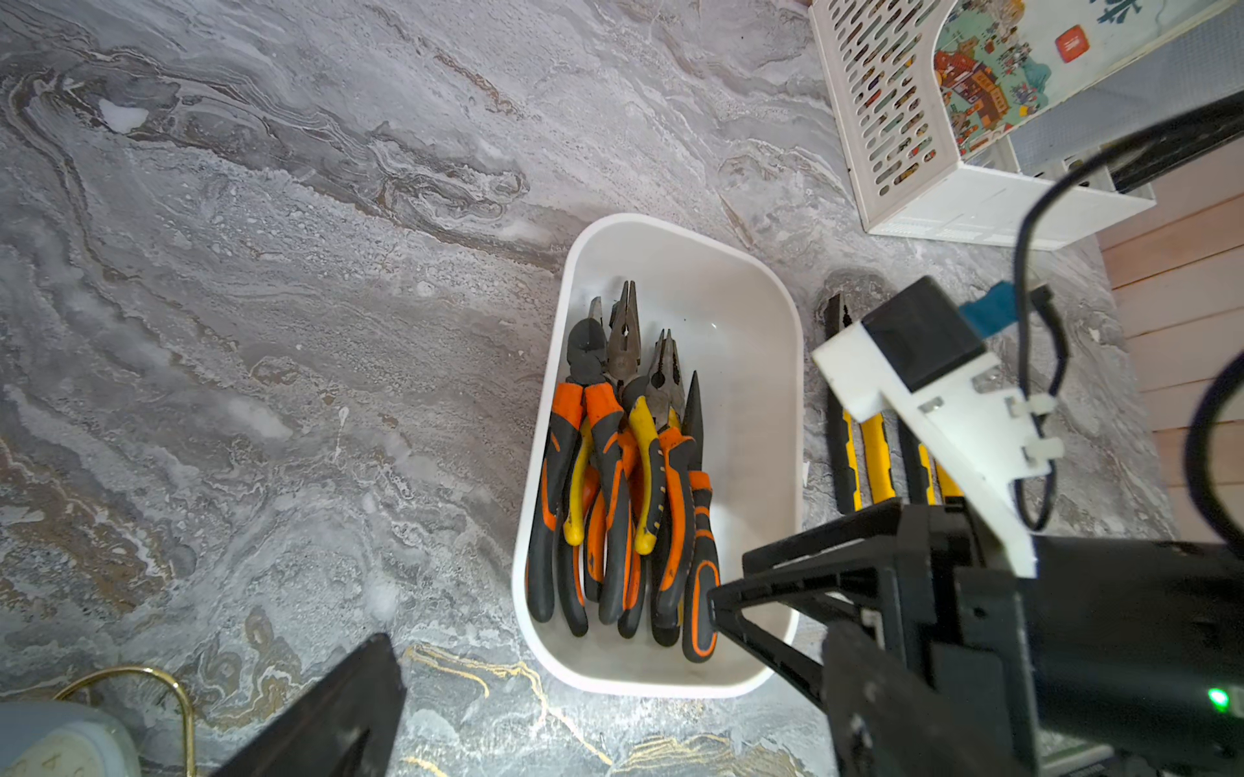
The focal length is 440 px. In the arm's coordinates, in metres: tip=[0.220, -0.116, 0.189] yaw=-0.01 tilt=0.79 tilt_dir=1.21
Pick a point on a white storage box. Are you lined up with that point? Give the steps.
White storage box: at (710, 295)
Where the gripper would land if it went straight down: (529, 581)
Offset right in the image ≈ 0.124 m
Offset up in the image ≈ 0.169 m
Image right, in the arm's axes = (cos(yaw), sin(yaw)) = (cos(-0.01), sin(-0.01)) = (1.000, -0.010)
Image up, in the arm's axes = (-sin(yaw), cos(yaw)) = (0.010, 1.000)
Move = offset right × image right + offset up × image up = 0.124 × (1.000, -0.010) + 0.169 × (0.010, 1.000) = (0.126, 0.168) m
Target = tip + move = (0.220, -0.116) + (0.126, 0.168) = (0.346, 0.052) m
Length of the move = √(0.126² + 0.168²) = 0.210 m
Lined up (within 0.02 m)? 0.210 ≥ 0.02, so no
